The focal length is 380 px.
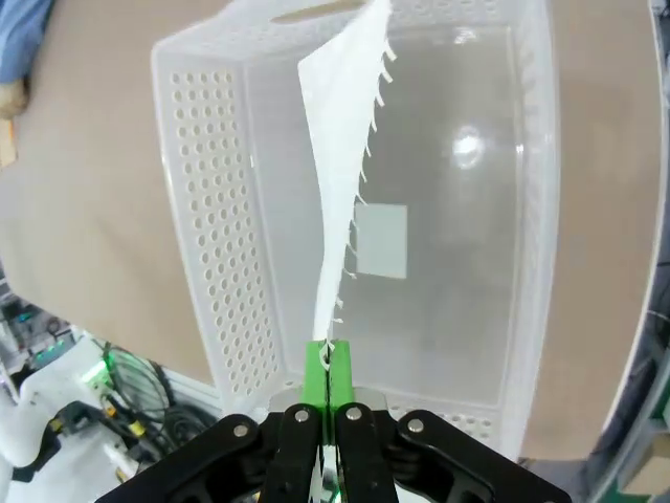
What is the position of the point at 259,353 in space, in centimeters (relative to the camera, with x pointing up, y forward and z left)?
(-7.6, 29.7, 6.1)

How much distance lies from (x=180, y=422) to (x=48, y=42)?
29.56 inches

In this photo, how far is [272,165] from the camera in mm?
266

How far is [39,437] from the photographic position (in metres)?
0.611

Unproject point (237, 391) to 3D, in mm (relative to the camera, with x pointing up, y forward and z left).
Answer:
(-102, 276, 76)

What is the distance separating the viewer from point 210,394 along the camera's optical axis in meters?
0.654

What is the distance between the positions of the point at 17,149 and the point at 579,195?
0.776 meters

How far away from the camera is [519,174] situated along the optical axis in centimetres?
19.4

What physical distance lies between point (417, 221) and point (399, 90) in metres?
0.081

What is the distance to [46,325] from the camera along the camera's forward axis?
2.279 metres

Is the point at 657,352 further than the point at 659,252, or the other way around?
the point at 657,352

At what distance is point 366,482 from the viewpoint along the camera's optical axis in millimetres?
72

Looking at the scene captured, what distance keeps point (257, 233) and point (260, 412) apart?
14.7 centimetres

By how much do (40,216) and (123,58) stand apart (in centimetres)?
36.1

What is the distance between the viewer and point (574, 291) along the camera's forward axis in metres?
0.202

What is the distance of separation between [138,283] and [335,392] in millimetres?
365

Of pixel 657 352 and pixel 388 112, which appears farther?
pixel 657 352

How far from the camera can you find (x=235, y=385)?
27.4 cm

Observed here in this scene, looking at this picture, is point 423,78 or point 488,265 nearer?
point 423,78

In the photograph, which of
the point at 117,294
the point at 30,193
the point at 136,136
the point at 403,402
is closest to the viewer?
the point at 403,402

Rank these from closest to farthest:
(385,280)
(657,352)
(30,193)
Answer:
(385,280), (30,193), (657,352)

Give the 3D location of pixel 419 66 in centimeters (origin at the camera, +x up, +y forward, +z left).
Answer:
(11.1, 19.7, -4.9)

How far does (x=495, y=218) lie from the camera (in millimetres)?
209
